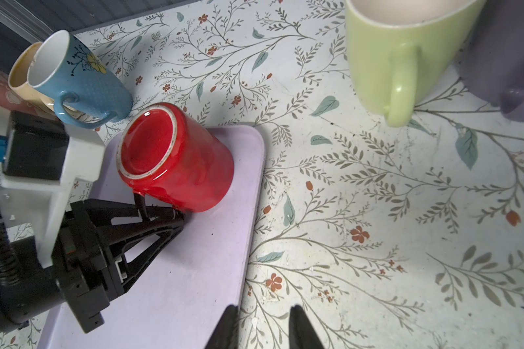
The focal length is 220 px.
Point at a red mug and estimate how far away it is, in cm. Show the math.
Location: (179, 159)
Endpoints: (149, 195), (203, 127)
Size in pixels = √((203 − 149)² + (195 − 127)²) = 87 px
True size ≈ 7.6 cm
Distance from the camera = focal length × true size ÷ size in pixels = 220 × 7.6 ÷ 87 = 19.2 cm
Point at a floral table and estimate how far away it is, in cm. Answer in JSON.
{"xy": [403, 237], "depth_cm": 18.5}
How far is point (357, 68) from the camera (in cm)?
17.8
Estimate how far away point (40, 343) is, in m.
0.283
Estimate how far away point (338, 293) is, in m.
0.191
